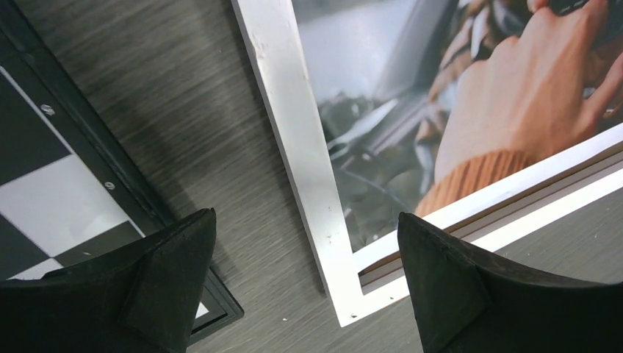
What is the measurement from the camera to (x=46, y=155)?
12.1 cm

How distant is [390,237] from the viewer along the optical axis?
22.1cm

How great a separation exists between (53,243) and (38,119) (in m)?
0.054

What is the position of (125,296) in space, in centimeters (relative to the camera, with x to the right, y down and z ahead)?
(-4.5, 2.9, 7.7)

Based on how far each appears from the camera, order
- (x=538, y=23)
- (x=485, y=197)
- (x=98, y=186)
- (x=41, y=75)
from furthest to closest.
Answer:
1. (x=485, y=197)
2. (x=538, y=23)
3. (x=98, y=186)
4. (x=41, y=75)

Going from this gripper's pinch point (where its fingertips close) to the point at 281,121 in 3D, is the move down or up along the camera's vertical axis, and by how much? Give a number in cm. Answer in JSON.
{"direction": "up", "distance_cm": 4.4}

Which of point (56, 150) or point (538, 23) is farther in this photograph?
point (538, 23)

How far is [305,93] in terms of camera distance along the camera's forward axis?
5.71 inches

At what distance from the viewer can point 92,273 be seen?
0.073m

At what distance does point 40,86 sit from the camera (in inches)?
4.41

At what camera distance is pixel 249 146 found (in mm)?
168

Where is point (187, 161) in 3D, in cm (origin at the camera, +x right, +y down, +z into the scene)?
(-6.3, -0.9, 16.1)

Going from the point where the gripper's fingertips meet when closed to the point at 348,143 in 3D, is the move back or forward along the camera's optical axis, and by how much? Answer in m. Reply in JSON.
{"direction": "forward", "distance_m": 0.031}

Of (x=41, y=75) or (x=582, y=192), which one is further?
(x=582, y=192)

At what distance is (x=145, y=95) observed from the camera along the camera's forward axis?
14.3 cm

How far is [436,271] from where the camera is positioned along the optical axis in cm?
10.2

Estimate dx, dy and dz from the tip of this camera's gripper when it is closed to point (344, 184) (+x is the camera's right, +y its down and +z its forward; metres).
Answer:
(0.022, -0.014, 0.042)

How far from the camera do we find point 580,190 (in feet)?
0.774

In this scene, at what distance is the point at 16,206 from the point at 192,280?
7.7 centimetres

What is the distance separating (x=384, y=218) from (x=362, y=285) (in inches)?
1.91

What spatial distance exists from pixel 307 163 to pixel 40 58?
0.110m

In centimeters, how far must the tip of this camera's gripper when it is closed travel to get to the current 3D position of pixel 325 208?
2.5

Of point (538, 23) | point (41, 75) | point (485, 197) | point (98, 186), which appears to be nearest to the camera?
point (41, 75)

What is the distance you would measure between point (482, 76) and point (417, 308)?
0.148 meters

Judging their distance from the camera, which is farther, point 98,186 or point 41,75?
point 98,186

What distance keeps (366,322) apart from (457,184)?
0.444 ft

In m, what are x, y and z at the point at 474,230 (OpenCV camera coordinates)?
(0.122, 0.039, 0.235)
